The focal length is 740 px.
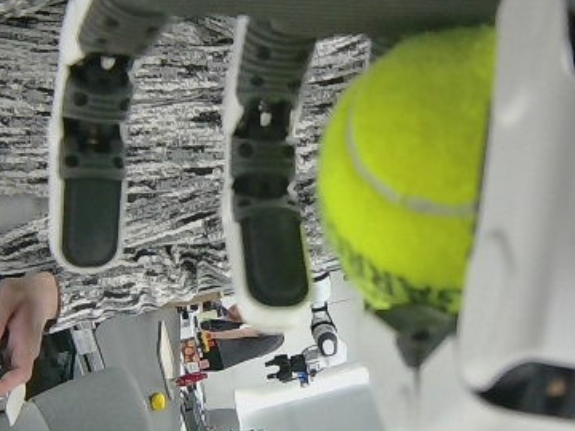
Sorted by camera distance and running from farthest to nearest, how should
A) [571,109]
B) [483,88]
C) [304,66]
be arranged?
[304,66] > [483,88] > [571,109]

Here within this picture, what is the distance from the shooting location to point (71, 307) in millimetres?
1065

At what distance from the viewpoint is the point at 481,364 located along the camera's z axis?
7.9 cm

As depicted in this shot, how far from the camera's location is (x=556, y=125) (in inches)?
2.86

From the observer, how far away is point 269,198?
19.9cm

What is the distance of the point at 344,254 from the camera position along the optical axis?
112 millimetres

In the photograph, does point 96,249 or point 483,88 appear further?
point 96,249

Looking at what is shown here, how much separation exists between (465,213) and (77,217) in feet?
0.44

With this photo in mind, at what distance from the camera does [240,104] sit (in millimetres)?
196

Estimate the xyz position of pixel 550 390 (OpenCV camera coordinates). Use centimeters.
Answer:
(2.9, 1.9, 7.9)

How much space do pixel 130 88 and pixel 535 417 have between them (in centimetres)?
13.9

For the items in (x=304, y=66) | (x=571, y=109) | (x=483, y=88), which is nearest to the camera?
(x=571, y=109)

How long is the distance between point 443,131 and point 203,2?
0.121 ft

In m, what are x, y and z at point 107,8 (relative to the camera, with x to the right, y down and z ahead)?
(-0.038, -0.044, 0.157)

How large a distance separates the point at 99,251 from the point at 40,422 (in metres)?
2.05

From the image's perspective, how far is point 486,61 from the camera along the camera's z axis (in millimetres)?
98

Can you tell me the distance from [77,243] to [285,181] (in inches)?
2.40

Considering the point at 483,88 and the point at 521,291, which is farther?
the point at 483,88

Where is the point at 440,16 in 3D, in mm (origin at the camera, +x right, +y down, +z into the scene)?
(21, -28, 102)

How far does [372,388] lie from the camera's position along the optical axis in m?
0.11

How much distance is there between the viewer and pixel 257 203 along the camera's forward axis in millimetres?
198

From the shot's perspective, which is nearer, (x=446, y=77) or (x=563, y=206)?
(x=563, y=206)

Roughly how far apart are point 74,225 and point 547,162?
15.8 centimetres
